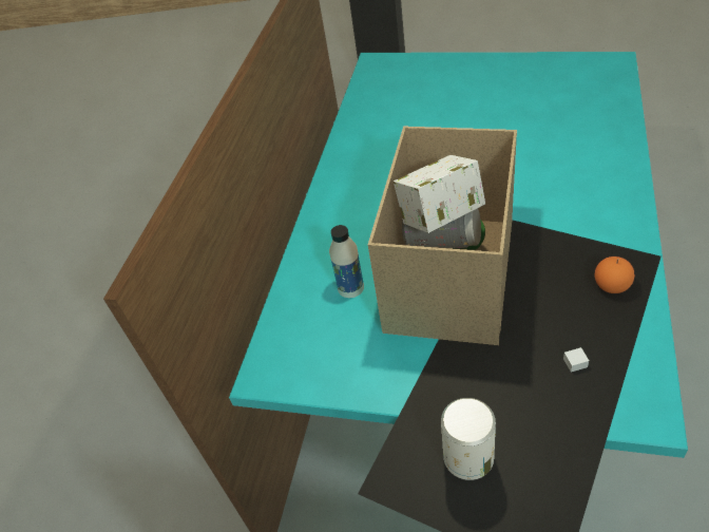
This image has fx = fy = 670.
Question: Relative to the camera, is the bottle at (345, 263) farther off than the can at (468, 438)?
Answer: Yes.

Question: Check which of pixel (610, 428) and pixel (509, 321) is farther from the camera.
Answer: pixel (509, 321)

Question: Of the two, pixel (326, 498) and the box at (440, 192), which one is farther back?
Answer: pixel (326, 498)

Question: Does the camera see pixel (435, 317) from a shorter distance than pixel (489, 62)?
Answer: Yes.

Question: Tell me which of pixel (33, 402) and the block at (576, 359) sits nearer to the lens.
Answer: block at (576, 359)

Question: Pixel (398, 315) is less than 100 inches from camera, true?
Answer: Yes.

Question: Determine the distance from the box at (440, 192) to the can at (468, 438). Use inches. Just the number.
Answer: 15.0

